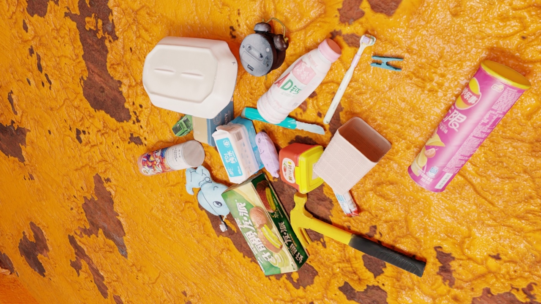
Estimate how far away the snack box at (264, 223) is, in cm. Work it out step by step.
Endpoints: (243, 182), (291, 272)
Real size ≈ 24.8 cm
Apparent size = √((291 − 243)² + (272 − 182)²) = 102 px
Focal length ≈ 390 px
Depth = focal length × real size ÷ apparent size = 390 × 24.8 ÷ 102 = 94.8 cm
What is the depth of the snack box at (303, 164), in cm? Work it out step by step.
Endpoints: (301, 143), (301, 193)
Real size ≈ 10.3 cm
Apparent size = 193 − 143 = 50 px
Depth = focal length × real size ÷ apparent size = 390 × 10.3 ÷ 50 = 80.3 cm
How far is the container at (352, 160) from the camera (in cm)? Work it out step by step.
Endpoints: (373, 128), (324, 181)
Real size ≈ 13.4 cm
Apparent size = √((373 − 324)² + (181 − 128)²) = 72 px
Depth = focal length × real size ÷ apparent size = 390 × 13.4 ÷ 72 = 72.6 cm
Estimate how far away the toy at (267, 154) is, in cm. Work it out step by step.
Endpoints: (260, 131), (277, 177)
Real size ≈ 10.9 cm
Apparent size = √((277 − 260)² + (177 − 131)²) = 49 px
Depth = focal length × real size ÷ apparent size = 390 × 10.9 ÷ 49 = 86.8 cm
